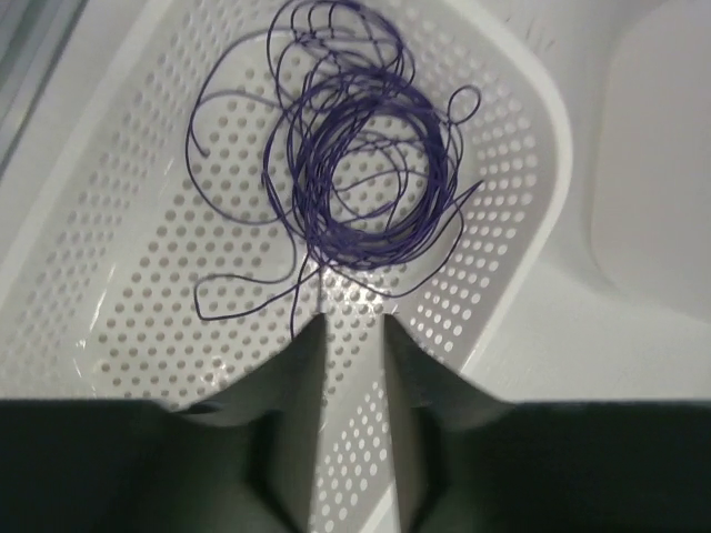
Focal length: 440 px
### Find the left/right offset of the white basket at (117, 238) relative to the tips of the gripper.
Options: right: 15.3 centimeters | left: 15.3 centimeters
left: 15.3 centimeters

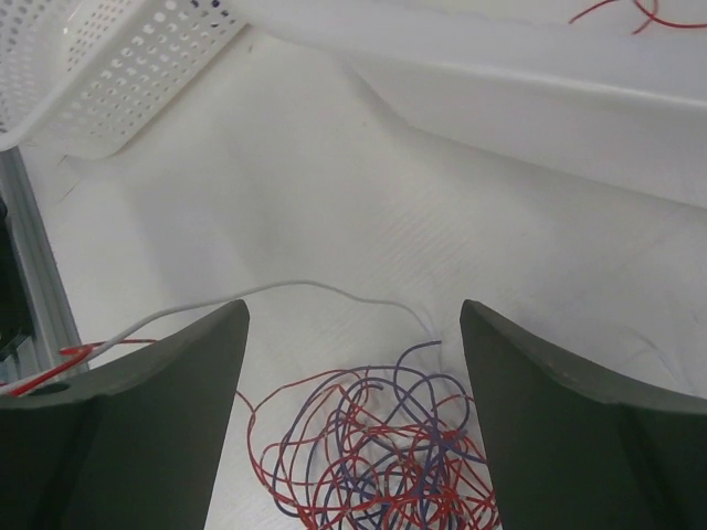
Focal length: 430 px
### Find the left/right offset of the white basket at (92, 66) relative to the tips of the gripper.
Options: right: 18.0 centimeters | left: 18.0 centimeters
left: 18.0 centimeters

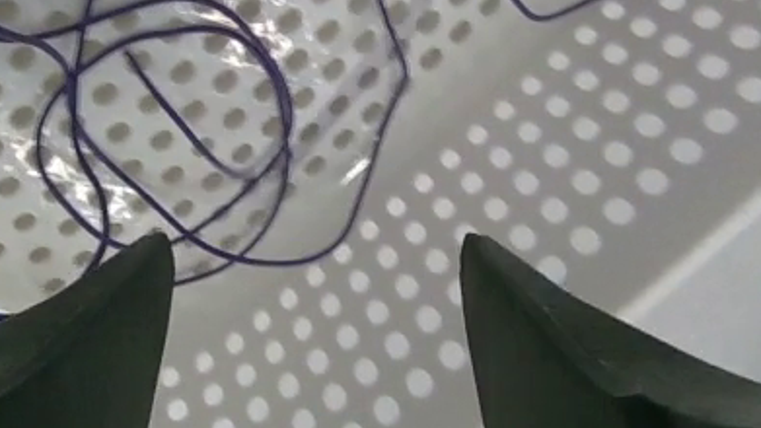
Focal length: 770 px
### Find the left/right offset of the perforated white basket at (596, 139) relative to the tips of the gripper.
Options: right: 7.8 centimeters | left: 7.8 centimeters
right: 7.8 centimeters

